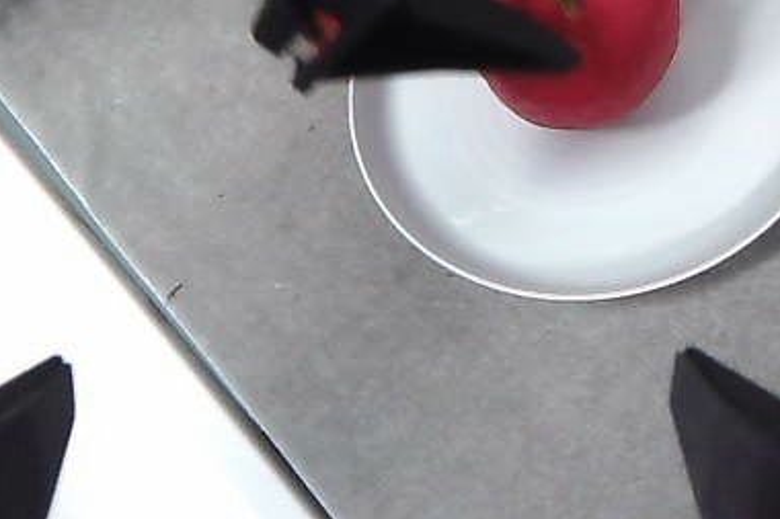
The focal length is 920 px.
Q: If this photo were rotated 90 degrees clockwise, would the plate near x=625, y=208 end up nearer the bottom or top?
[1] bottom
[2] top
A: 1
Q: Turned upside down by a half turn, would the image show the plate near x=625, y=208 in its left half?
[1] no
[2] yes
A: 2
